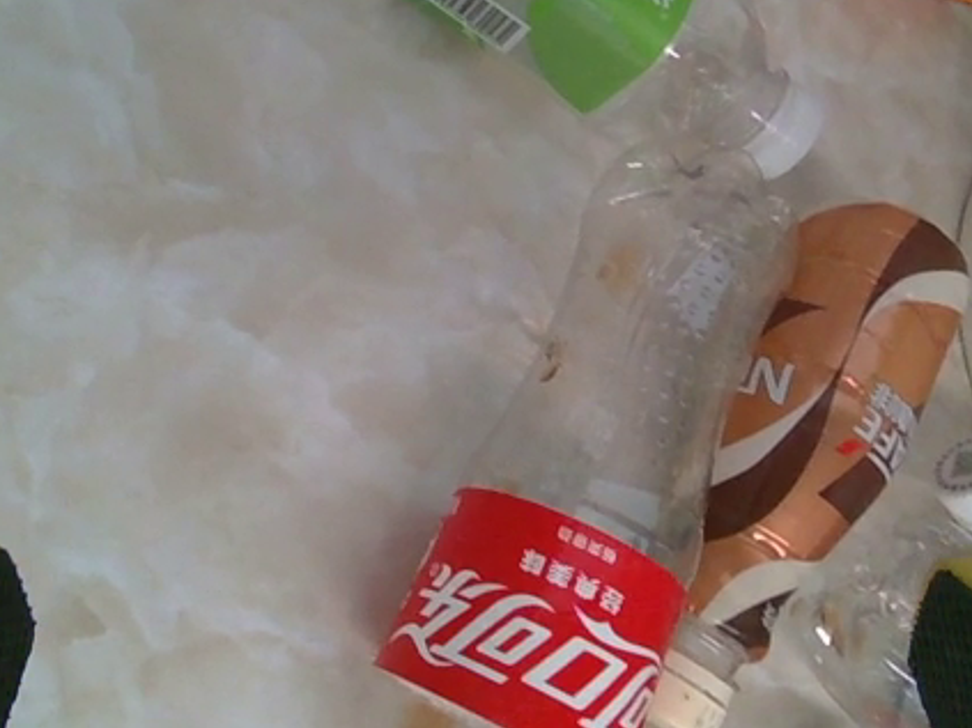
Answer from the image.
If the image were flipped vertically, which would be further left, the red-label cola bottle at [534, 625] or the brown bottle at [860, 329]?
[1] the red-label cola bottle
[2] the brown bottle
1
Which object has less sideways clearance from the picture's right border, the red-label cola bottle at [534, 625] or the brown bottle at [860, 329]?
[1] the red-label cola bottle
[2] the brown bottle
2
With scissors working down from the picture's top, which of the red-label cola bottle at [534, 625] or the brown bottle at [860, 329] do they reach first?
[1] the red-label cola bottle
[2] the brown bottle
2
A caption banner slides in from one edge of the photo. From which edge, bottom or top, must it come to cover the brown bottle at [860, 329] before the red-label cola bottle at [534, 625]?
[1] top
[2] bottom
1
